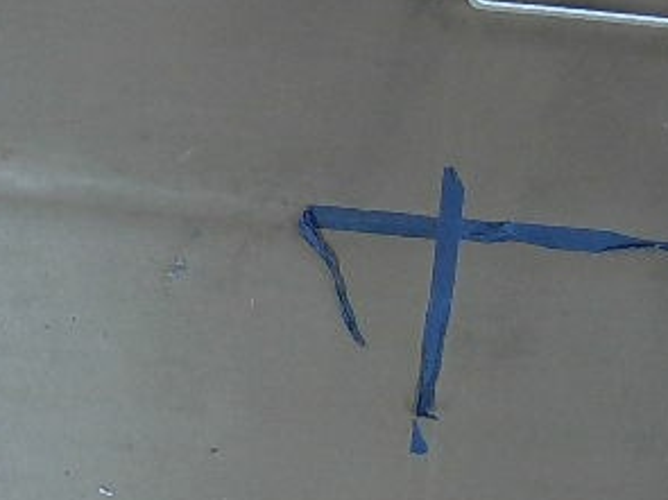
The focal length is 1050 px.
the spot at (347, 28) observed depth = 45 cm
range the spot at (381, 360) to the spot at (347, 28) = 15 cm
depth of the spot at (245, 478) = 47 cm
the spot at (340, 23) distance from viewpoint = 45 cm
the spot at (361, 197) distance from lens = 46 cm
